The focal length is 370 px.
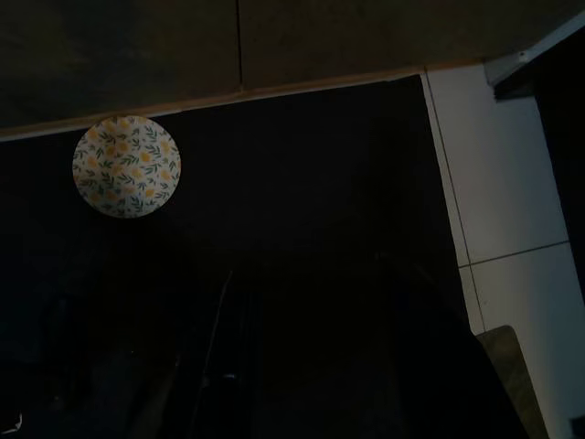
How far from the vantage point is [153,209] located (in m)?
0.679

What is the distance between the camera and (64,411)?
24.92 inches

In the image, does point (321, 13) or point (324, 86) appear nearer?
point (321, 13)

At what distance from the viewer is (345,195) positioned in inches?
28.30

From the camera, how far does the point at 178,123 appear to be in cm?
69.7

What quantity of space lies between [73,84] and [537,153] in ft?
2.901

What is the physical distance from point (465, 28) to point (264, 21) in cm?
33.8

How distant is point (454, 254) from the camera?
2.416 feet

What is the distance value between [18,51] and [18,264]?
1.328 ft

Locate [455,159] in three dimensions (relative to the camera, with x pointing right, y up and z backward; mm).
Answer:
(346, 110, -768)

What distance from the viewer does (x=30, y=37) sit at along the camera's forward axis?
0.394 metres

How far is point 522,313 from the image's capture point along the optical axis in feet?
2.478

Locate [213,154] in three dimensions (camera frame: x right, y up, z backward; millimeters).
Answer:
(-145, 110, -698)

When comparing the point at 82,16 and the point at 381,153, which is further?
the point at 381,153

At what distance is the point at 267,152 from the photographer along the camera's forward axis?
0.709 metres

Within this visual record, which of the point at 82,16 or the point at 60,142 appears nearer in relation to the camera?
the point at 82,16

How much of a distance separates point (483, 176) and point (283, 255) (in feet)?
1.490

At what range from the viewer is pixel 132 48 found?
17.69 inches

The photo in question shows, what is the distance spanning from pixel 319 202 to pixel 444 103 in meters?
0.348

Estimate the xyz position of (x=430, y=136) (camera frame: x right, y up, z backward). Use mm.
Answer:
(287, 155, -755)

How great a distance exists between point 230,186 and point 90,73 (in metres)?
0.291
